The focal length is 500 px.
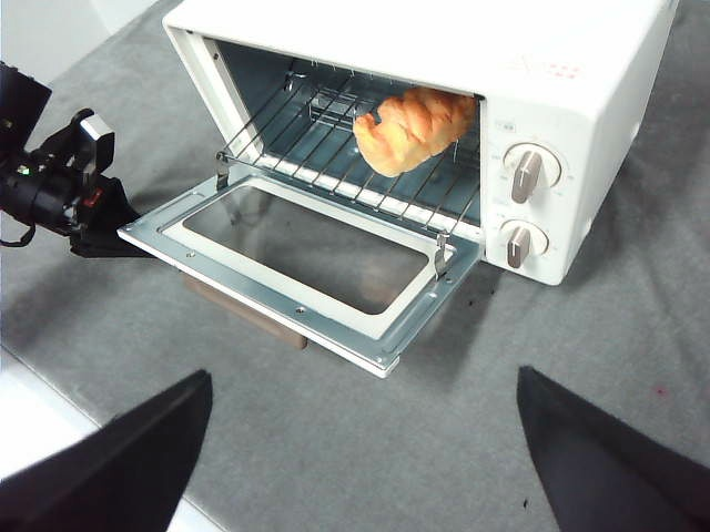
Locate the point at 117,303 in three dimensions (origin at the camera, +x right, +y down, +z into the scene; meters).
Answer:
(-0.257, 0.040, 0.523)

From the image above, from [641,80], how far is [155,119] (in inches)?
23.71

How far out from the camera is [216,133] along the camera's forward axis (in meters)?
0.657

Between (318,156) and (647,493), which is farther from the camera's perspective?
(318,156)

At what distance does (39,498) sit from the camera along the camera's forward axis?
70mm

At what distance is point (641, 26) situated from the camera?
0.301 meters

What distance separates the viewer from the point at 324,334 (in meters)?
0.352

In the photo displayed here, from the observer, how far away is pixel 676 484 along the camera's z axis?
0.238 ft

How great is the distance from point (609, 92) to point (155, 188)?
1.700 ft

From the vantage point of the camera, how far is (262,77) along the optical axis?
514 mm

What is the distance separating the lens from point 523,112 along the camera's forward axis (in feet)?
0.962

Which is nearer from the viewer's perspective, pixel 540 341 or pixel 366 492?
pixel 366 492

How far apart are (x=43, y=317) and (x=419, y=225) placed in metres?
0.406

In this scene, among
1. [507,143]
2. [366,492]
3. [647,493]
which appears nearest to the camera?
[647,493]

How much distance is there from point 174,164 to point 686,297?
57.2 cm

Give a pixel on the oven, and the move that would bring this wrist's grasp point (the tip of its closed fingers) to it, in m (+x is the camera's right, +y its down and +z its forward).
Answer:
(466, 67), offset (0.062, -0.152, 0.187)

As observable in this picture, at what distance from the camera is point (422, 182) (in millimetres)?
512

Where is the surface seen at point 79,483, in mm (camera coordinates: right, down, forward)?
(-42, 33, 74)
